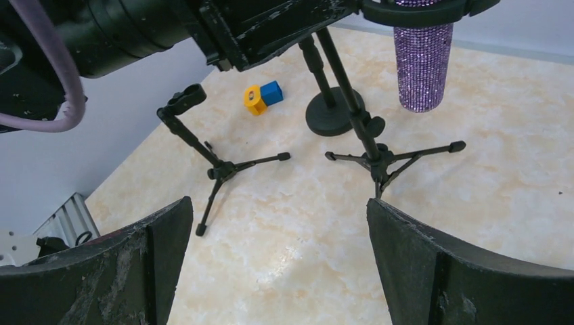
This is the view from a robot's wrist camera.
The camera's distance to the surface at (184, 311) comes out to 45 cm.
In this image, the depth of the surface at (98, 38) is roughly 20 cm.
The actual distance between the surface at (184, 311) and the surface at (263, 158) is close to 29 cm.
In the depth comparison of the surface at (463, 252) and the surface at (531, 307), the closer one is the surface at (531, 307).
Measured point to point, the surface at (179, 210) and the surface at (463, 252) are 11 cm apart.
As the crow flies, the surface at (98, 38) to the surface at (531, 307) is 25 cm.
The surface at (263, 158) appears at a camera distance of 56 cm.
